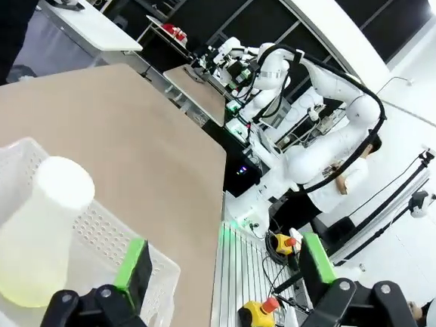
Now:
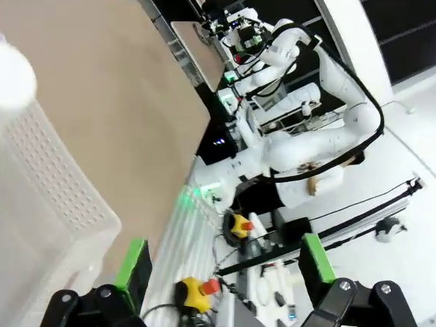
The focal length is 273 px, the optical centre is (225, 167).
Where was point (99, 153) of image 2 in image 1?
[142, 214]
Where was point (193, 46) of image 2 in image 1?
[190, 89]
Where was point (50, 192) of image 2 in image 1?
[113, 257]
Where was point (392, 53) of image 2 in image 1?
[375, 32]
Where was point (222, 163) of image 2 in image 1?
[249, 191]
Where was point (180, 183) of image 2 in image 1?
[217, 221]
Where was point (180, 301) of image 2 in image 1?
[247, 325]
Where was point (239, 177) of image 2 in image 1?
[269, 200]
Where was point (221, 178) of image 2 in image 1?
[252, 205]
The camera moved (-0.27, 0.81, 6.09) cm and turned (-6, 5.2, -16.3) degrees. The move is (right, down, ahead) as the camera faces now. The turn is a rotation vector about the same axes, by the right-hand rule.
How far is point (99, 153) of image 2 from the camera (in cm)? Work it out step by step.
In image 1: (142, 214)
Lens distortion: too large to triangulate
Depth by eye ~ 42.0 cm
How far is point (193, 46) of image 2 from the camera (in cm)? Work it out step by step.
In image 1: (190, 89)
Lens distortion: too large to triangulate
Depth by eye ~ 193.2 cm
